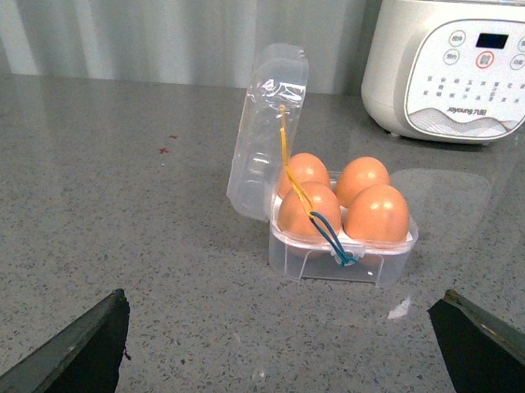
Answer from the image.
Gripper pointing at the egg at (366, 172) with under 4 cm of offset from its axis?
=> No.
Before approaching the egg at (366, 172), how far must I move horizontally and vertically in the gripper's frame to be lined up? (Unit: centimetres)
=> Right: 8.0 cm / down: 3.5 cm.
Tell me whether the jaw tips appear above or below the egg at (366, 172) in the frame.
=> Below.
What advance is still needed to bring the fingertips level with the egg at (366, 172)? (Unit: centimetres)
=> 18.1 cm.
